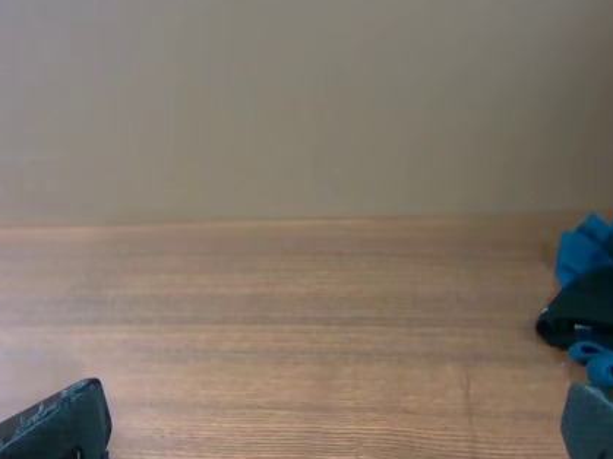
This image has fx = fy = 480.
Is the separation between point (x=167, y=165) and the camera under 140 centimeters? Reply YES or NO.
YES

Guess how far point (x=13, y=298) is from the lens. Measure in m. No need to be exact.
0.52 meters

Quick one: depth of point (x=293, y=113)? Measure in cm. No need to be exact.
58 centimeters

